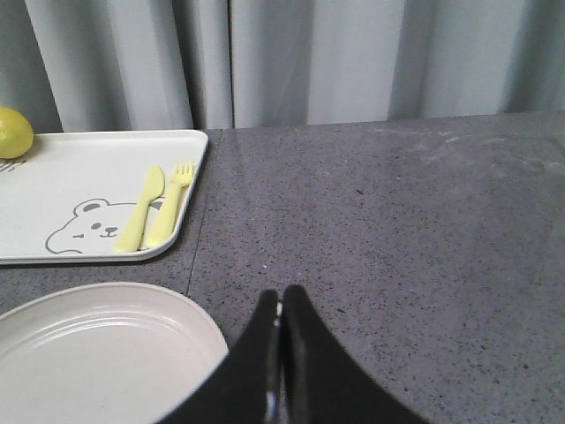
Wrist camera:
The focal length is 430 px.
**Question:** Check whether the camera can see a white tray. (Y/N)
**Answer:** Y

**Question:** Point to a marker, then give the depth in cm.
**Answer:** I don't see the marker anywhere in the frame.

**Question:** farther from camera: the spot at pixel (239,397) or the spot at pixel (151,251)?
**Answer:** the spot at pixel (151,251)

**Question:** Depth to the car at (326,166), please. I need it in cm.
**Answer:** This photo doesn't show any car.

